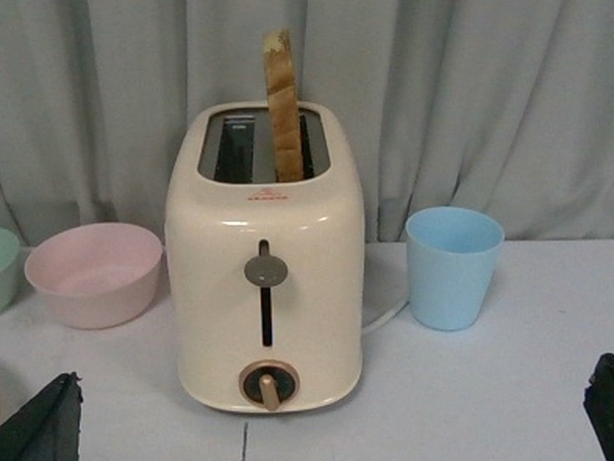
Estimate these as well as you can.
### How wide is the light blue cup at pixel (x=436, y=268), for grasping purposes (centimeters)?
6.5 centimeters

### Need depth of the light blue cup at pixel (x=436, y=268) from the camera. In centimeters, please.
47.6 centimeters

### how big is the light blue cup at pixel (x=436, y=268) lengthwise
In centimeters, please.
10.1 centimeters

